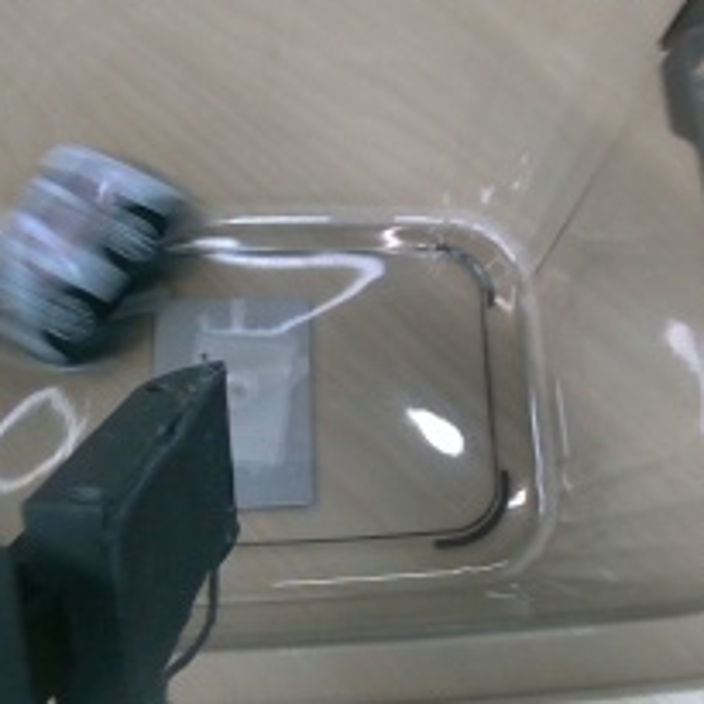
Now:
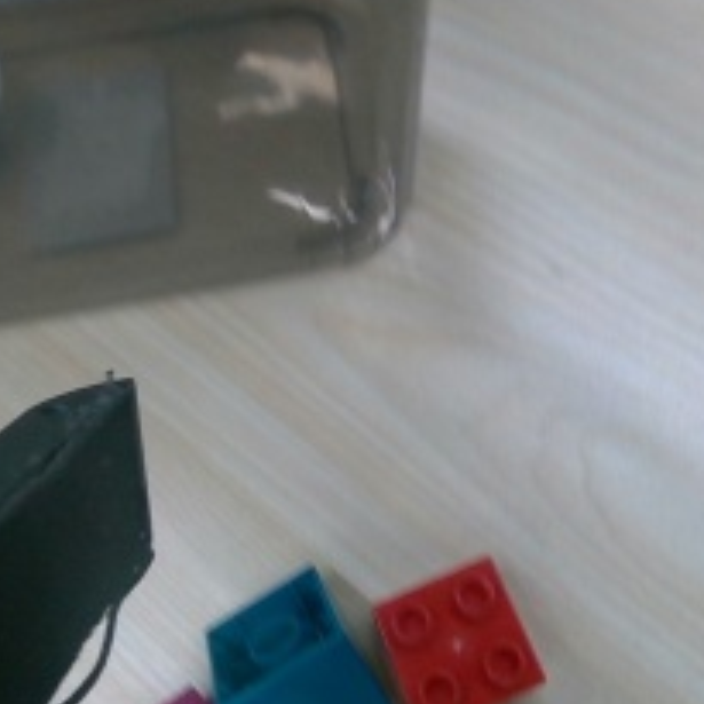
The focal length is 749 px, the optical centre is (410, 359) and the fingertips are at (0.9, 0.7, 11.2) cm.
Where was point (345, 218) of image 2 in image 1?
[486, 521]
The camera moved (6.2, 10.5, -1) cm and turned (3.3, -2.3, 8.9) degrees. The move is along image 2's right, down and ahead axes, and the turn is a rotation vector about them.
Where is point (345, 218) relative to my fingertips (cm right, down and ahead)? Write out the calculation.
Match in image 1: (486, 521)
Lens distortion: small
Corrected for the turn = (486, 521) rotated by (-3.3, 2.3, -8.9) degrees = (546, 551)
Parallax in y = 551 − 218 = 333 px
Pixels from centre = 551 − 359 = 192 px
Depth = (focal length × move down − pixels from centre × move ahead) ÷ parallax = (749 × 10.5 − 192 × (-1)) ÷ 333 = (7864.5 − (-192)) ÷ 333 = 8056.5 ÷ 333 = 24.2 cm
Right of the camera = (x − centre x) × depth ÷ focal length = (345 − 410) × 24.2 ÷ 749 = -2.1 cm
Down from the camera = (y − centre y) × depth ÷ focal length = (218 − 359) × 24.2 ÷ 749 = -4.6 cm
Offset = (right, down, depth) − fingertips = (-2.1, -4.6, 24.2) − (0.9, 0.7, 11.2) = (-3.0, -5.3, 13.0) cm
Between the fingers? no
